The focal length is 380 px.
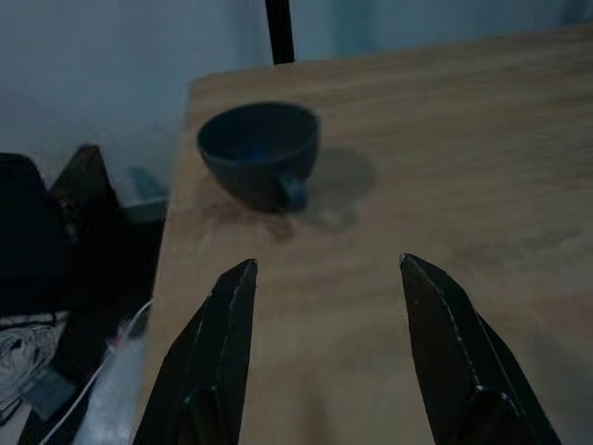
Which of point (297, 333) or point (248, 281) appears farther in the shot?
point (297, 333)

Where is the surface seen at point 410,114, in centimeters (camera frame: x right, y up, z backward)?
(12.4, 12.0, -42.0)

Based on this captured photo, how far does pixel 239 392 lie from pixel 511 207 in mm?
279

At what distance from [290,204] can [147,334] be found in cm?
12.7

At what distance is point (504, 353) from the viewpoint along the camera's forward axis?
7.3 centimetres

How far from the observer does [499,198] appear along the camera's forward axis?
0.299 meters

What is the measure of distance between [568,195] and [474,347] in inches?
11.41

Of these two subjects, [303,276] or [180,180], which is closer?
[303,276]

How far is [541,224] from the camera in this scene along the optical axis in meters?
0.274

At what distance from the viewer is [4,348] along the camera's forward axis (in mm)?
969

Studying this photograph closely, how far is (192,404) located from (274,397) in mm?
144

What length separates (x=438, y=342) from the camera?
0.270 ft

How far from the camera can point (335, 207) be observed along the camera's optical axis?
31.0 centimetres

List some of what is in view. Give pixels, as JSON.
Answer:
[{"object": "rounded dark cup", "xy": [261, 152]}]

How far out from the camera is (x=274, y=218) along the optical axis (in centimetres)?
30.6

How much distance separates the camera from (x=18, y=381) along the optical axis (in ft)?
2.962

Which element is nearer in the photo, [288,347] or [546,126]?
[288,347]

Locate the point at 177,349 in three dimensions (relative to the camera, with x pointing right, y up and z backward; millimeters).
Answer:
(-24, -25, -75)
